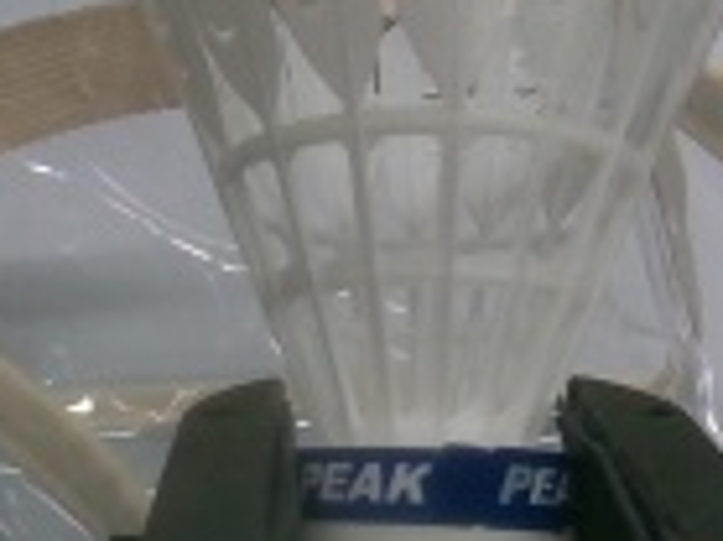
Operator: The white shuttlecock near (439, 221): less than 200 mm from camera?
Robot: Yep
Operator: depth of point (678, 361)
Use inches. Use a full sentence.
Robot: From where the picture was taken, point (678, 361) is about 12.6 in away.
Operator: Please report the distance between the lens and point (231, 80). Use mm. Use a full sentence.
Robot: Along the camera's viewing axis, point (231, 80) is 79 mm out.
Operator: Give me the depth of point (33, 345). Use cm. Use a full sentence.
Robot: From the viewpoint of this photo, point (33, 345) is 29.3 cm away.
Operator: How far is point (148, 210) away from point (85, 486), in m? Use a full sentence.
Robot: Measured in 3D, the distance from point (148, 210) to point (85, 486) is 0.193 m.
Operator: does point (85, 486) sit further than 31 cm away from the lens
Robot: Nope
